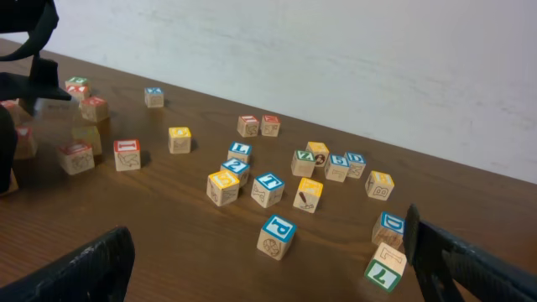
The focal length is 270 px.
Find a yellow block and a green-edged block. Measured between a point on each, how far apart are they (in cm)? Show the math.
Yellow block: at (310, 187), depth ≈ 36.1 cm
Green-edged block: at (381, 275), depth ≈ 28.4 cm
Offset across the image ≈ 10.3 cm
Depth offset = 36.1 - 28.4 = 7.7 cm
Distance = √(offset across the image² + depth offset²) = √(10.3² + 7.7²) = 12.9 cm
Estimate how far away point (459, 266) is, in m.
0.07
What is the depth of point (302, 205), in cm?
36.7
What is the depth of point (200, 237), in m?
0.30
